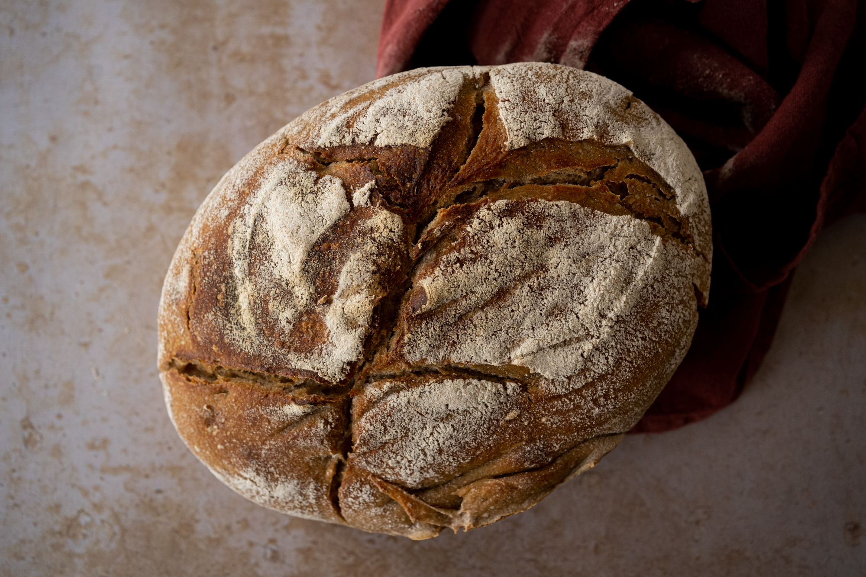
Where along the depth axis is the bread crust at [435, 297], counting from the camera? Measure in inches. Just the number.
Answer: 10.0
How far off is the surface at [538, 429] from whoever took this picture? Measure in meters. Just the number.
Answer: 0.265
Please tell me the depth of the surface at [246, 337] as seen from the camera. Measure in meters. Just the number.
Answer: 0.266
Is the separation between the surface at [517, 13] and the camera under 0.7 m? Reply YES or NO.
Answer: YES
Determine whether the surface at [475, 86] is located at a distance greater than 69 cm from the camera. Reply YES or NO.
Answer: NO
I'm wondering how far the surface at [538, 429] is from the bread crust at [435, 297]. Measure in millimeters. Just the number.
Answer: 72
